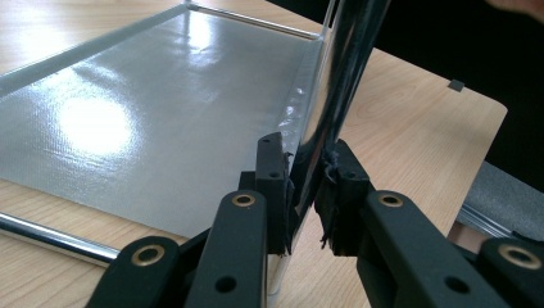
At what distance from the camera does point [131, 229] appear?
About 16.5 centimeters.
Which one is more distant from the lens: the upright corner post at [334, 96] or point [168, 163]?
Point [168, 163].
Can you measure the upright corner post at [334, 96] to point [376, 252]?
About 4.2 centimeters.
Distance from camera: which is greater, point [529, 194] or point [376, 252]?
Point [529, 194].
What's the z-distance of point [363, 252] from the camera?
About 7.6 centimeters.
What depth does the camera see point [78, 21] at?
About 37.7 centimeters.
